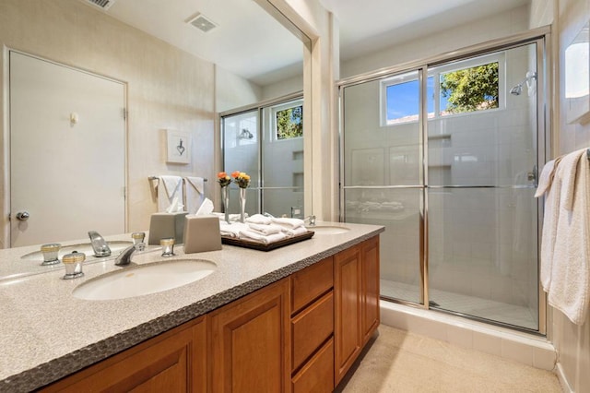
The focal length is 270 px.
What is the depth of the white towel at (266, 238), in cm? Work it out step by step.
Edge pixels: (239, 236), (284, 238)
Physical size ~ 21.4 cm
Apparent size = sqrt((284 - 239)**2 + (238 - 236)**2) = 45 px
Distance = focal length * physical size / apparent size = 270 * 21.4 / 45 = 128.4 cm
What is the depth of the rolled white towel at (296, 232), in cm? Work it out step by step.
Edge pixels: (285, 233), (307, 228)
Physical size ~ 11.8 cm
Apparent size = sqrt((307 - 285)**2 + (233 - 228)**2) = 23 px
Distance = focal length * physical size / apparent size = 270 * 11.8 / 23 = 138.5 cm
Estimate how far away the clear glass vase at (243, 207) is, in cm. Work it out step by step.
Edge pixels: (242, 187), (243, 222)
Physical size ~ 21.8 cm
Apparent size = sqrt((243 - 242)**2 + (222 - 187)**2) = 35 px
Distance = focal length * physical size / apparent size = 270 * 21.8 / 35 = 168.2 cm
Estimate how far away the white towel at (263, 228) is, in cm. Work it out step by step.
Edge pixels: (248, 227), (281, 229)
Physical size ~ 16.2 cm
Apparent size = sqrt((281 - 248)**2 + (229 - 227)**2) = 33 px
Distance = focal length * physical size / apparent size = 270 * 16.2 / 33 = 132.5 cm
